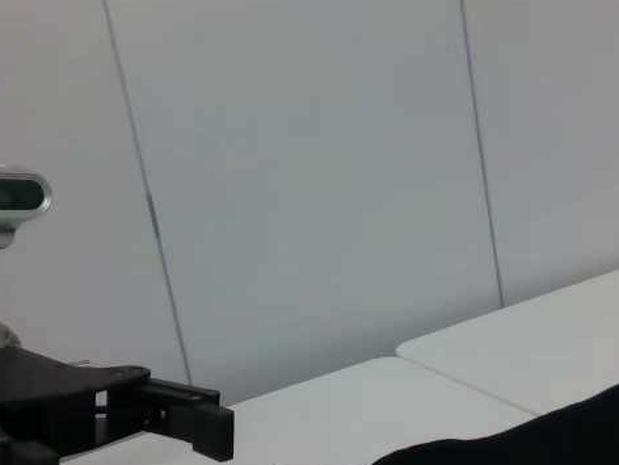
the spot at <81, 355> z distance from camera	0.824 m
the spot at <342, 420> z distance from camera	0.725 m
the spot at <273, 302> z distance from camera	0.895 m
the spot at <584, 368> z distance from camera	0.744 m
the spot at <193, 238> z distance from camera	0.854 m
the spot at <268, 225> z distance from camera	0.883 m
